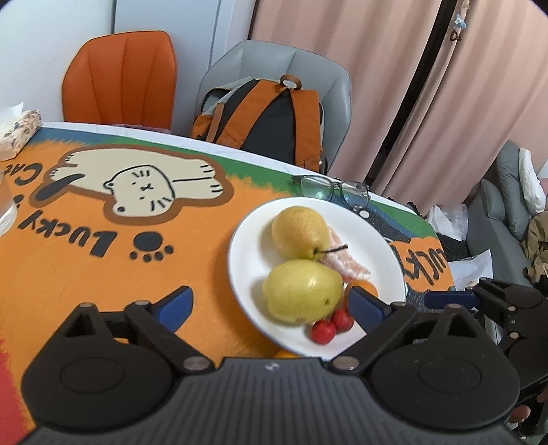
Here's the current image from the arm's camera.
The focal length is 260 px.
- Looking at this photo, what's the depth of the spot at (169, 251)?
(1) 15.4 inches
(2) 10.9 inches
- (2) 10.9 inches
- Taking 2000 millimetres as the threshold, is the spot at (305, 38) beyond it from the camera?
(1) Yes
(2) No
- (2) No
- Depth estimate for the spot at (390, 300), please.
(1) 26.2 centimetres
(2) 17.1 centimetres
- (1) 26.2 centimetres
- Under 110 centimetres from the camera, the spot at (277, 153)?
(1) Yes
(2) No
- (1) Yes
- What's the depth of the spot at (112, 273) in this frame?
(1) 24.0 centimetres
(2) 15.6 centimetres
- (1) 24.0 centimetres
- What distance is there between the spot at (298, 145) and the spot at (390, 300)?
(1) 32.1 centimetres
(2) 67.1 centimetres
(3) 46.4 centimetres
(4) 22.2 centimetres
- (3) 46.4 centimetres
